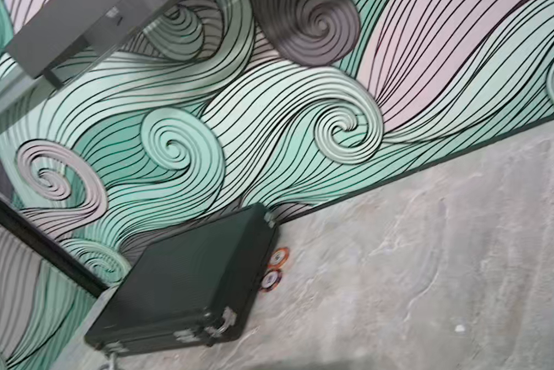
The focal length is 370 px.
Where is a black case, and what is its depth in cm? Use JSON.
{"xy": [182, 299], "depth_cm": 51.6}
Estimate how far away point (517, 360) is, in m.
0.304
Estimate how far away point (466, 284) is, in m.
0.379
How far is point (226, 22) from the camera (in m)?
0.519
